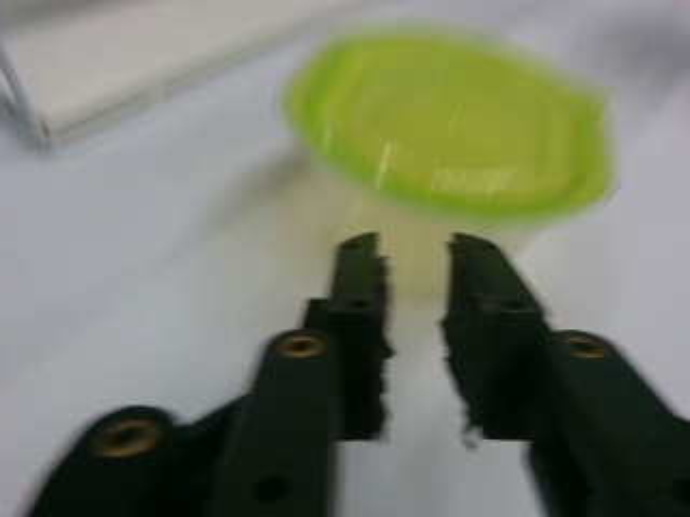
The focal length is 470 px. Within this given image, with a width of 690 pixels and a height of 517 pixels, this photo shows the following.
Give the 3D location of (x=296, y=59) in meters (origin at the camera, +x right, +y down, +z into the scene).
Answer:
(-0.031, -0.129, 0.303)

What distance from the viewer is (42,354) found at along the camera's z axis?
157mm

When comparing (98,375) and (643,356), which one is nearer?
(98,375)

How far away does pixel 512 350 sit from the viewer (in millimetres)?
74

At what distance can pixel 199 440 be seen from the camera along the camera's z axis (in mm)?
63

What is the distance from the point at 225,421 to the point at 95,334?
117 mm

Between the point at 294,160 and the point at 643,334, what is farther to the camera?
the point at 294,160

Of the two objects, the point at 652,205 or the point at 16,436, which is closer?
the point at 16,436

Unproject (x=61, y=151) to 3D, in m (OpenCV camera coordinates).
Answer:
(-0.129, -0.049, 0.220)

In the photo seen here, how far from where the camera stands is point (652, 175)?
0.259m

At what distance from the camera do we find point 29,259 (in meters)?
0.181

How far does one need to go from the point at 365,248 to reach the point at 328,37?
25.5 cm

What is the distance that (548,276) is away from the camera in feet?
0.657

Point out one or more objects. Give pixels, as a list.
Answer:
- container [447, 117]

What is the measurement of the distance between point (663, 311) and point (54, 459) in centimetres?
22.9

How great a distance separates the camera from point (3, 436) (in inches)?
5.49

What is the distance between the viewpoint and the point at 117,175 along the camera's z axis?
216mm

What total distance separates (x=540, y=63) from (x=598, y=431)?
1.146 ft
